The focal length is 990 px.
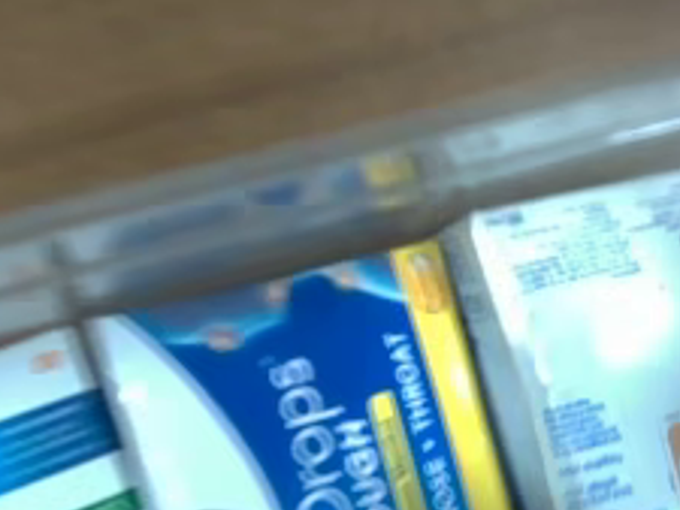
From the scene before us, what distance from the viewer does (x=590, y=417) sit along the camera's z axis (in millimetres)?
209

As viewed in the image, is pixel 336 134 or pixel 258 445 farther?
pixel 336 134

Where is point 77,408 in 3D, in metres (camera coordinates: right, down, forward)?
(-0.055, 0.032, 0.202)

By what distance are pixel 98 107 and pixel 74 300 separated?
0.161ft

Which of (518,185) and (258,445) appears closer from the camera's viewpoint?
(258,445)

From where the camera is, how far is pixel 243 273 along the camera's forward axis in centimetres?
24.8

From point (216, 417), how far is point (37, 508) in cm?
4.0

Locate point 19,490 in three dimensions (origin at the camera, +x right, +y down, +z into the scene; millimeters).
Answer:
(-65, 48, 195)

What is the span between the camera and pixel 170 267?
0.244m

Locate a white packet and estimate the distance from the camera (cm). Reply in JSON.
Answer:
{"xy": [645, 393], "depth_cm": 21.5}

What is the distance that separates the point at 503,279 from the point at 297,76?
0.086 m

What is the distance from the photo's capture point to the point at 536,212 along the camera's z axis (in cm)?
22.3

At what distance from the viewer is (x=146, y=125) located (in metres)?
0.251

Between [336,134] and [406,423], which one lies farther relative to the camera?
[336,134]

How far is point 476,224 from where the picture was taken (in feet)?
0.713

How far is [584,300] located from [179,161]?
4.15 inches

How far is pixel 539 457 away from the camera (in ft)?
0.665

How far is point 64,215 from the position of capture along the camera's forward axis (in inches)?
9.47
